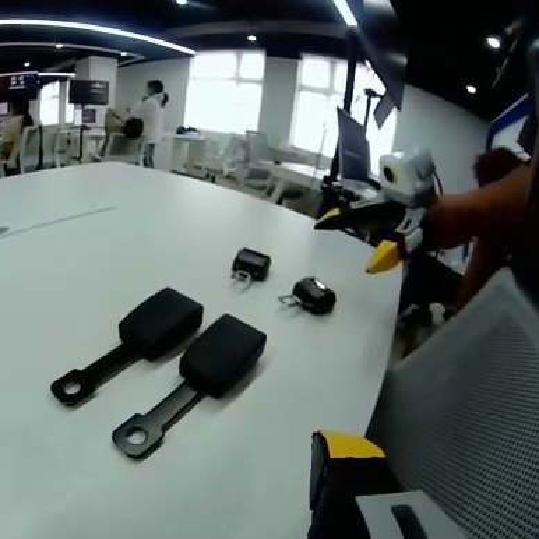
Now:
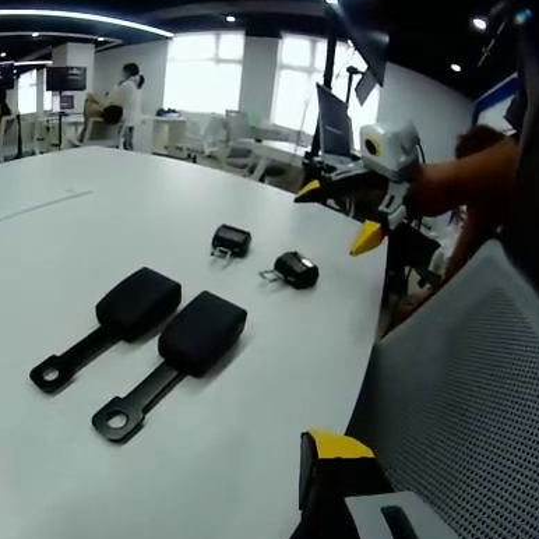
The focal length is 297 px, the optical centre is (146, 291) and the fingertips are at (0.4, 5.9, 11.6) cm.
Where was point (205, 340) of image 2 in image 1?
[225, 362]
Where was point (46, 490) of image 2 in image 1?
[62, 501]
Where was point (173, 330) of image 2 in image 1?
[195, 351]
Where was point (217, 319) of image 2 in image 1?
[237, 342]
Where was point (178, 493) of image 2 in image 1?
[193, 510]
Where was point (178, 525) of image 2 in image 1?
out of view
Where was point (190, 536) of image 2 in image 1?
out of view
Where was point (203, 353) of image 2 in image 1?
[222, 375]
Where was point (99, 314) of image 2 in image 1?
[122, 332]
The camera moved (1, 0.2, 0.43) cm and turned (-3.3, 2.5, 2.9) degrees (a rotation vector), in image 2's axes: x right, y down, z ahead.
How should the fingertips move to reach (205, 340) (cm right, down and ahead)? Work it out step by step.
Match in image 1: (225, 362)
Lens distortion: small
Corrected for the turn = (225, 362) rotated by (3.3, -2.5, -2.9) degrees = (213, 340)
Disparity in x = 213 − 205 = 8 px, too small to triangulate
Depth by eye ≈ 22.8 cm
Right of the camera ≈ 4.7 cm
Down from the camera ≈ 3.9 cm
From the fingertips = (right, down, depth) − fingertips = (4.7, 3.9, 22.8) − (0.4, 5.9, 11.6) = (4.3, -2.0, 11.2) cm
Between the fingers? no
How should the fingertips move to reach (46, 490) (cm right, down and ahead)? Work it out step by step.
Match in image 1: (62, 501)
Lens distortion: too large to triangulate
Depth by eye ≈ 14.8 cm
Right of the camera ≈ -6.3 cm
Down from the camera ≈ 12.6 cm
From the fingertips = (right, down, depth) − fingertips = (-6.3, 12.6, 14.8) − (0.4, 5.9, 11.6) = (-6.7, 6.7, 3.2) cm
Between the fingers? no
